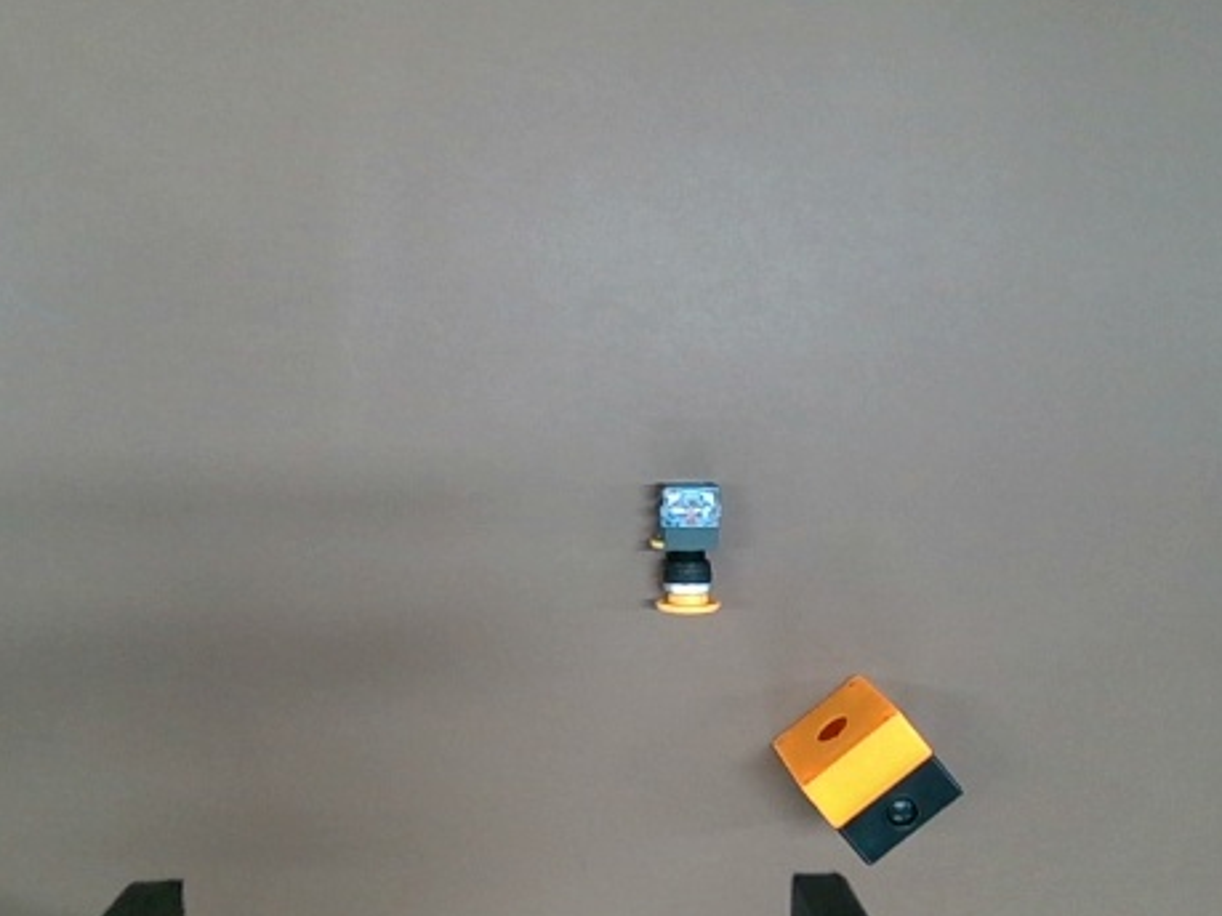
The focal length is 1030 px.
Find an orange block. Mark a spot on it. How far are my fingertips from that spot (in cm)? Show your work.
Where the fingertips would meet: pixel (489, 895), depth ≈ 16.4 cm
Orange block: pixel (850, 749), depth ≈ 58.9 cm
Forward = object depth − fingertip depth = 58.9 − 16.4 = 42.5 cm
Right of the fingertips ≈ 17.9 cm
Down from the fingertips ≈ 7.1 cm
Total distance = √(forward² + right² + down²) = √(42.5² + 17.9² + 7.1²) = 46.7 cm
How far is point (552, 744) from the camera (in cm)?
65.3
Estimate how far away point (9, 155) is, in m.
0.584
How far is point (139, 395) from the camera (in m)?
0.609
